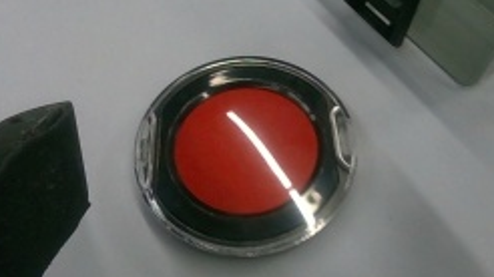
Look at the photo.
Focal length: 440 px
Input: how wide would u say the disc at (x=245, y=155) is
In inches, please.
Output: 2.4 inches
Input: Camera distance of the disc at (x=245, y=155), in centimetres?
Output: 12.2 centimetres
